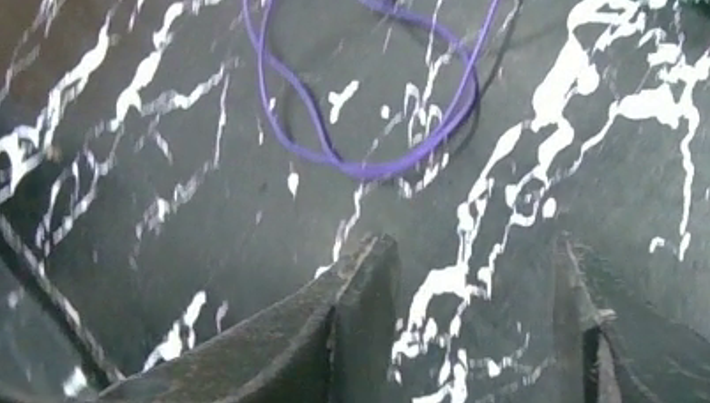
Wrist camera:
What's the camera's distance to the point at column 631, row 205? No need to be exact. about 22 cm
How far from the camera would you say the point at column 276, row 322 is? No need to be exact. about 10 cm
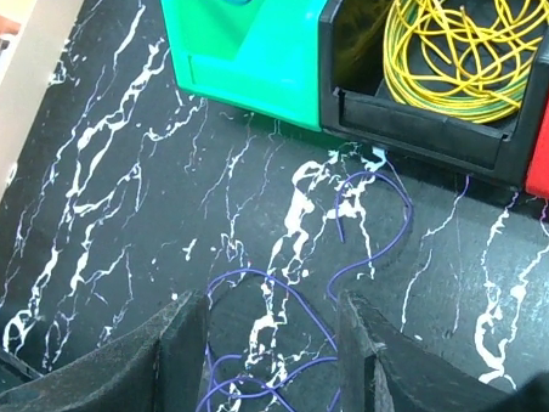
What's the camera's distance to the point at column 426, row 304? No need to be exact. about 29 cm
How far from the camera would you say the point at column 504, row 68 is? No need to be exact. about 30 cm
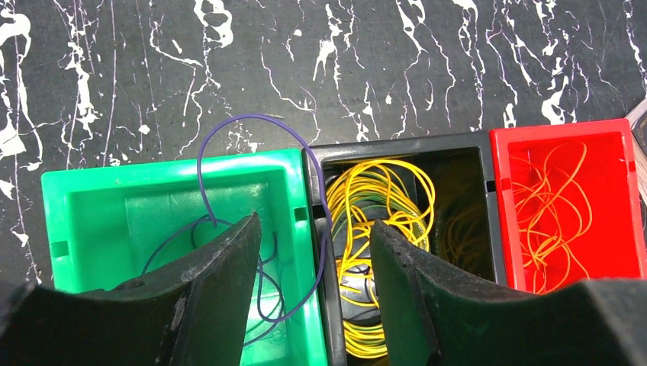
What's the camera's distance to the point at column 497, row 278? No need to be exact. about 20 cm
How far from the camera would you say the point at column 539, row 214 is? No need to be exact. about 26 cm
